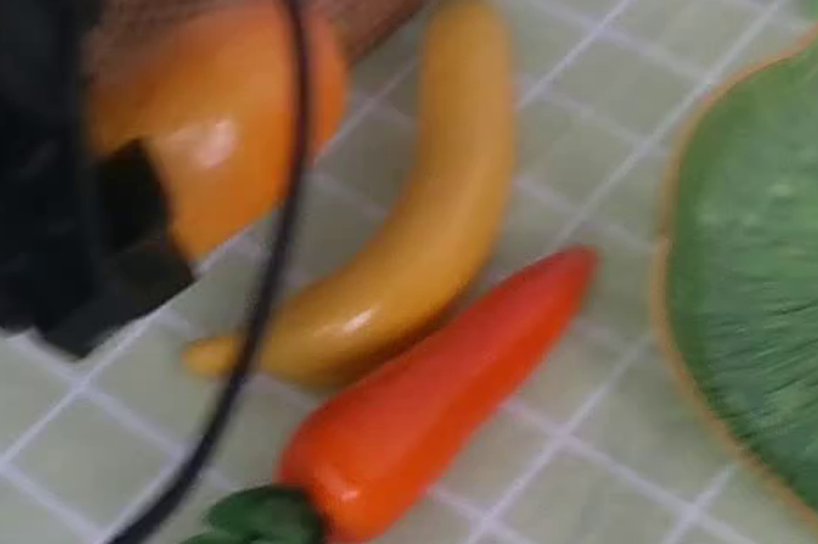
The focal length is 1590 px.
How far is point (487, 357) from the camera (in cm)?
50.9
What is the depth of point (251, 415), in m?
0.538
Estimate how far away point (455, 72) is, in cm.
57.1
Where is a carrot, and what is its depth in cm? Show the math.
Location: (374, 444)
Edges: (318, 409), (419, 499)
Size in pixels = √((419 − 318)² + (499 − 409)²) = 135 px
Actual size ≈ 4.1 cm
Depth = focal length × actual size ÷ size in pixels = 1590 × 4.1 ÷ 135 = 48.3 cm
